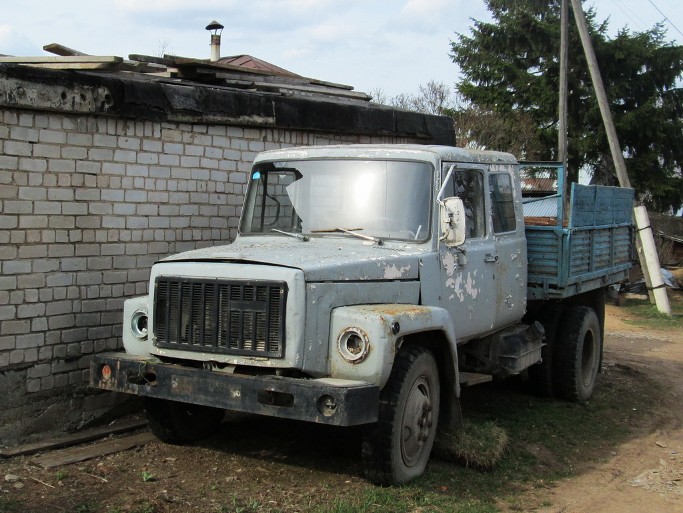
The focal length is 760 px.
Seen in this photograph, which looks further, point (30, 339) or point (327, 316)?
point (30, 339)

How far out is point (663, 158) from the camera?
25.2 meters

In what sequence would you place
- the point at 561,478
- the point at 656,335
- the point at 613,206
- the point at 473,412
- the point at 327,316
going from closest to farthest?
the point at 327,316 < the point at 561,478 < the point at 473,412 < the point at 613,206 < the point at 656,335

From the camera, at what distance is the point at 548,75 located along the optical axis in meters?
25.7

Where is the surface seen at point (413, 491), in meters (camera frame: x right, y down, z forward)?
(0.46, 1.50, 4.83)

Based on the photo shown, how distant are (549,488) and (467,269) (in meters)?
1.68

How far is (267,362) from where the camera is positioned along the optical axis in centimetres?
461

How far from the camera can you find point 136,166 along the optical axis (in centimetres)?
664

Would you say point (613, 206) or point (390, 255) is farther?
point (613, 206)

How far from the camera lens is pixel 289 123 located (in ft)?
26.0

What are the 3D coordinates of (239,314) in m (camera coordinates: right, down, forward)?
(-0.63, 0.36, 4.67)

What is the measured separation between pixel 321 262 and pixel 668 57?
2337 centimetres

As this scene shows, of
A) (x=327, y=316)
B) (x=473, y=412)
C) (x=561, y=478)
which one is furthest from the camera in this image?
(x=473, y=412)

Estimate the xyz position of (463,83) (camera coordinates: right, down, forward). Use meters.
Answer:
(4.36, -6.16, 26.89)

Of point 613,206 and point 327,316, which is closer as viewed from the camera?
point 327,316

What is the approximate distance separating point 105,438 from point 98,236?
1.65 meters

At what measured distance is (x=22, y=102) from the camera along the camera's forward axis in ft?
18.6

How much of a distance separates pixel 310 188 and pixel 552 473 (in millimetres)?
2803

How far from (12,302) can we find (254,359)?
2219mm

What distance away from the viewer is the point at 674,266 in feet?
74.3

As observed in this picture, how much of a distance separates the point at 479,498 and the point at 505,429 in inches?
65.7

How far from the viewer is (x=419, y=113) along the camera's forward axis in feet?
31.7

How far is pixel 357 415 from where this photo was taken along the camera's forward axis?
4352 millimetres
